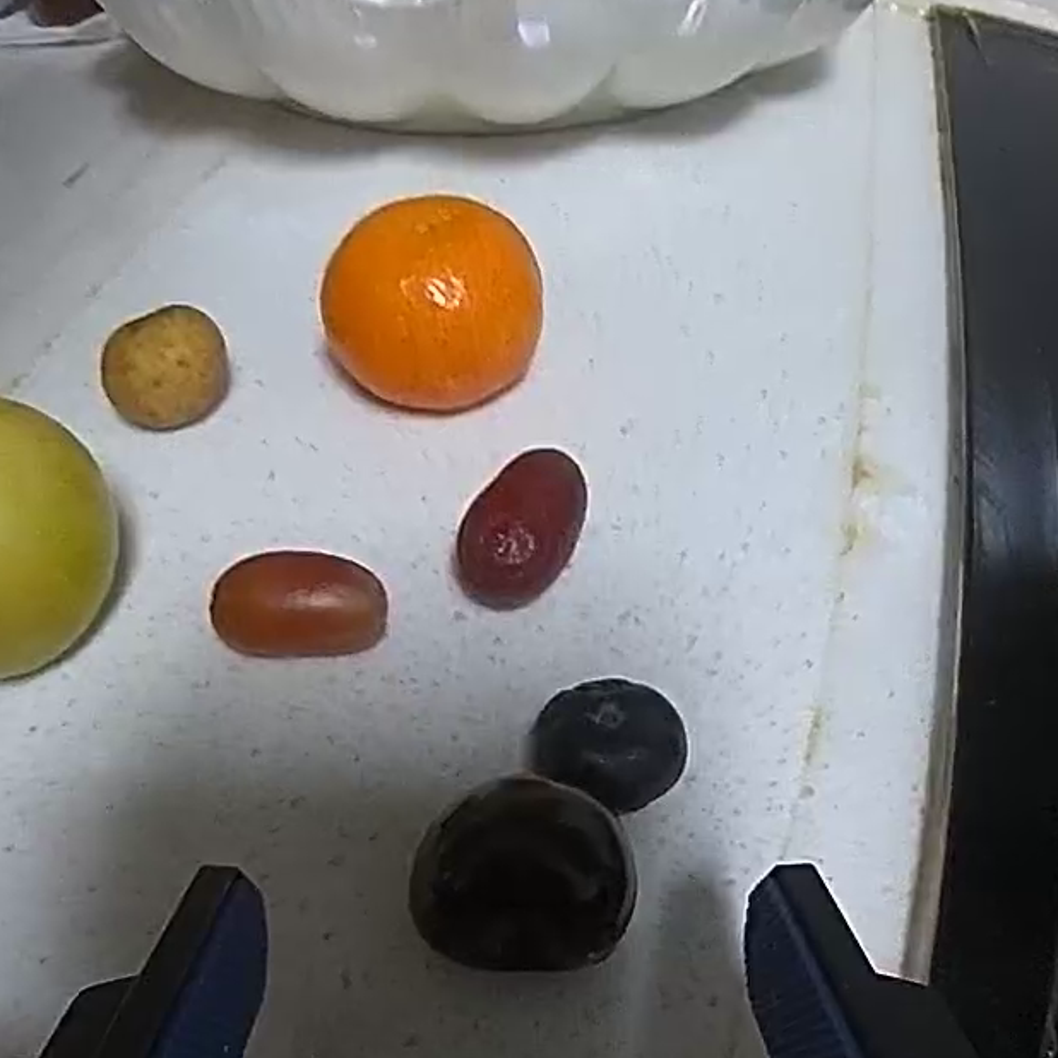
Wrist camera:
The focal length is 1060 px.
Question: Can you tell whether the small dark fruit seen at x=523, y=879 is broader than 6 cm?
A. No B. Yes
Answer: A.

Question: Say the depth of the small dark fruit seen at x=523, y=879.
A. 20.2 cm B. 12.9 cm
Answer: B.

